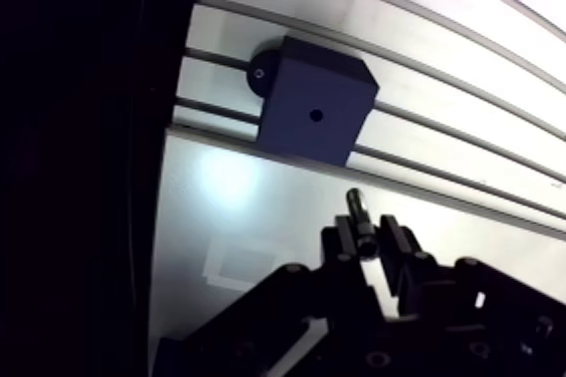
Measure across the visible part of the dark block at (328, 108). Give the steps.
Actual size ≈ 7.3 cm
Edge pixels: (271, 91), (364, 120)
Size in pixels = √((364 − 271)² + (120 − 91)²) = 97 px
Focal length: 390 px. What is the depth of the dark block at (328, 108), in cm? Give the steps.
Distance = focal length × actual size / size in pixels = 390 × 7.3 / 97 = 29.4 cm
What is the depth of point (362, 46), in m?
0.328
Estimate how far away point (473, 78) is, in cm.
33.6
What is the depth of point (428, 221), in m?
0.427
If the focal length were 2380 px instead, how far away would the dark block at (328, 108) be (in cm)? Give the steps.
Distance = focal length × actual size / size in pixels = 2380 × 7.3 / 97 = 179.1 cm
